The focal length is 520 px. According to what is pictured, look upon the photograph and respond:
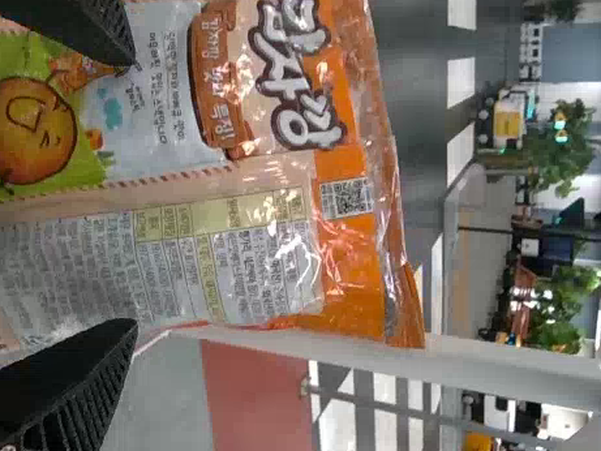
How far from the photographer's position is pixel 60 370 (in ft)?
0.430

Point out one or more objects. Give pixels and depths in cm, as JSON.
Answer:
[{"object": "orange bag", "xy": [307, 115], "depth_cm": 18.8}]

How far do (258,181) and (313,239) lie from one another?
2.9 centimetres

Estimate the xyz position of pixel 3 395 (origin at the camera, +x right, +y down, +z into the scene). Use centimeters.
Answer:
(-6.5, 3.7, 11.9)

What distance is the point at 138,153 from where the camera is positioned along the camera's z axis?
18.3cm

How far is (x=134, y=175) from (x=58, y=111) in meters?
0.036

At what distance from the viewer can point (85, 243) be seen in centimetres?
18.2

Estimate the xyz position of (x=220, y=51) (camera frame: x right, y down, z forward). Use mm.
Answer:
(-29, -63, 184)

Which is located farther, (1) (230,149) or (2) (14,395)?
(1) (230,149)

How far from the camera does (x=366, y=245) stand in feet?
0.613

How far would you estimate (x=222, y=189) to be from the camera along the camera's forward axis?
185mm

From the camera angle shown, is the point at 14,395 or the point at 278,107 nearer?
the point at 14,395

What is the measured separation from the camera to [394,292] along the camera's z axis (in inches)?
7.61

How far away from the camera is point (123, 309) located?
190 mm

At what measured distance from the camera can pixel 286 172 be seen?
0.614ft

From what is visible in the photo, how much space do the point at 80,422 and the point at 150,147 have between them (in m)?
0.092

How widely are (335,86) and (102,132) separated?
0.085 m
